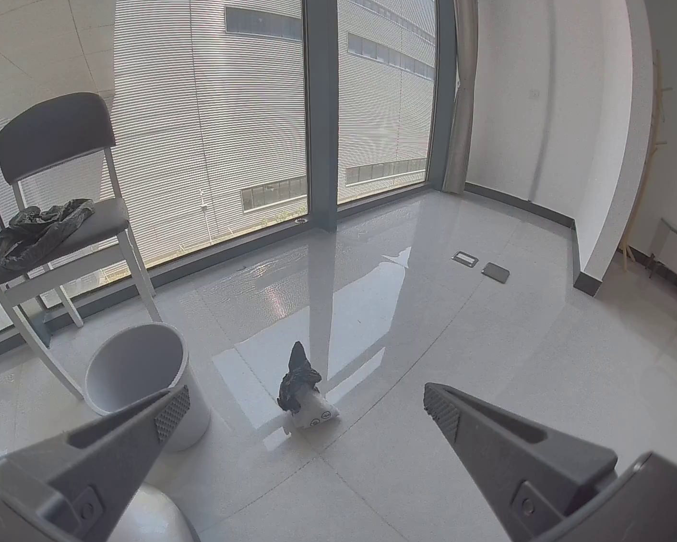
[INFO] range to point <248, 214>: 1.179 metres
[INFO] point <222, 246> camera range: 1.089 metres
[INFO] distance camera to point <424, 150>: 2.130 metres
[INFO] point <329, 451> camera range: 0.477 metres
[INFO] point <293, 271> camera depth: 1.054 metres
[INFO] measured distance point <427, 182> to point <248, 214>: 1.814 metres
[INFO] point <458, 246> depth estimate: 1.325 metres
